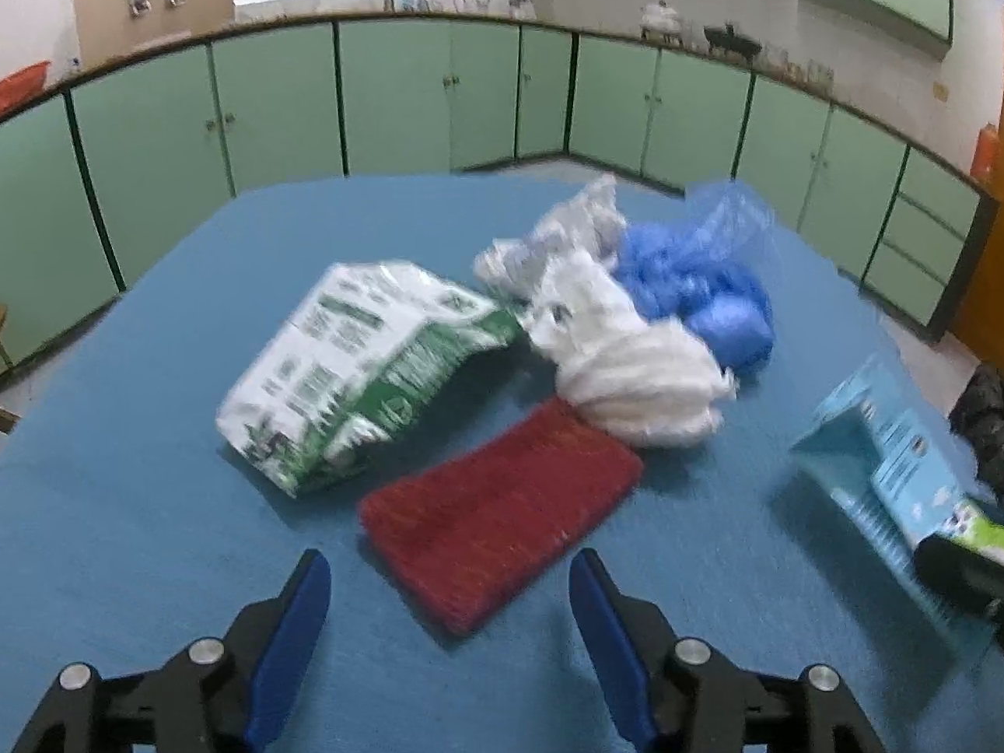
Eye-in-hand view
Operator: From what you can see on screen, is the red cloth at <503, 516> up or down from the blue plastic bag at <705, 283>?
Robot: down
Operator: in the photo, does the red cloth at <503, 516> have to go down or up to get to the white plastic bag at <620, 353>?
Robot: up
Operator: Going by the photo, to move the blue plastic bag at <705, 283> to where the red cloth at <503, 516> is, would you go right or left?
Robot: left
